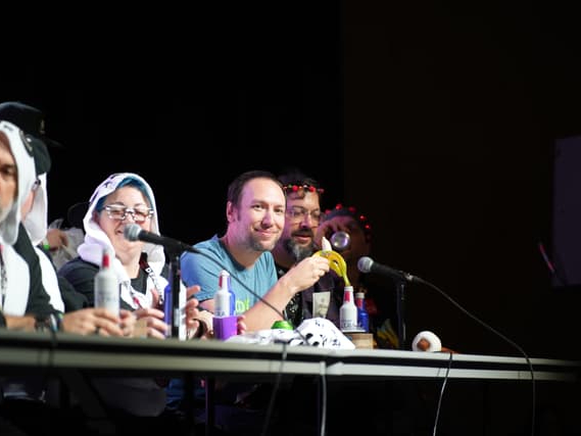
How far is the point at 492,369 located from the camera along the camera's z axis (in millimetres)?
6994

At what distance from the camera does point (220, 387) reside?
7.31m

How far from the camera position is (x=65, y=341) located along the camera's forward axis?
3706 millimetres

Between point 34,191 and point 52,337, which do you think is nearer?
point 52,337

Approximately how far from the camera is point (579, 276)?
579 centimetres

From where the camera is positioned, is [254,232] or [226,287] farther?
[254,232]

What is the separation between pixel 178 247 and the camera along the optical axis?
505 centimetres

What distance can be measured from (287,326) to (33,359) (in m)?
2.70

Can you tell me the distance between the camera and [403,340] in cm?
664

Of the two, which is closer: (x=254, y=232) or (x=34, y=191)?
(x=34, y=191)

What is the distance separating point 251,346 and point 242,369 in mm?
71

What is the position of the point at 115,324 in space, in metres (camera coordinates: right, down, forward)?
(-0.45, 0.27, 4.55)

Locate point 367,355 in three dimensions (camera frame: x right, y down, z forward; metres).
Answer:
(0.23, 0.42, 5.41)

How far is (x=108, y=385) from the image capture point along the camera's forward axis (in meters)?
5.66

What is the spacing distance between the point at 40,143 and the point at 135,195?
121 cm

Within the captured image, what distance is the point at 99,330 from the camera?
4.53 meters

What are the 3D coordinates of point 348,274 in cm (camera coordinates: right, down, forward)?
(31, 30, 938)

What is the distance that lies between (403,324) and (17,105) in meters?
1.65

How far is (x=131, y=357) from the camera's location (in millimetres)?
4046

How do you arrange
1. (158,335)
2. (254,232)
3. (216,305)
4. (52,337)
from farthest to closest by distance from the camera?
(254,232), (216,305), (158,335), (52,337)

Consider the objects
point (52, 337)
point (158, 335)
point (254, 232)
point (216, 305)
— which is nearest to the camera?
point (52, 337)

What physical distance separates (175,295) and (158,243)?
0.51ft

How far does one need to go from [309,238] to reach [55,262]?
80.2 inches
